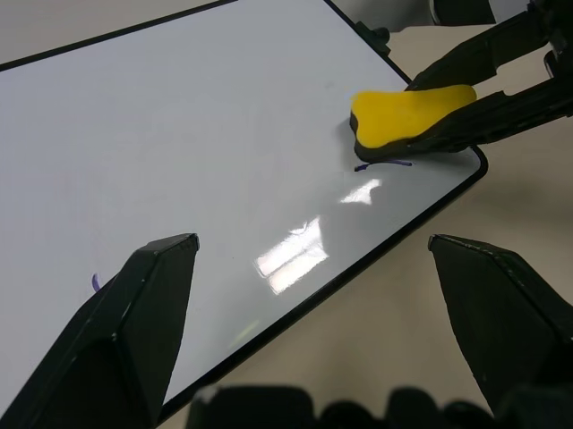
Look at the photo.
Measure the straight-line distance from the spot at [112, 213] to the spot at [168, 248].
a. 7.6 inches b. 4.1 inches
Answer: b. 4.1 inches
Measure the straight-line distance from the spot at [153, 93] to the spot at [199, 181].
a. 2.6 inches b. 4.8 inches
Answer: a. 2.6 inches
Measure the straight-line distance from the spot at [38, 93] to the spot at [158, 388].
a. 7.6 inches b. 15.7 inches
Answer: a. 7.6 inches
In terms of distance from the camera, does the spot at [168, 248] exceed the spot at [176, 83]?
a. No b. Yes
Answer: a. No
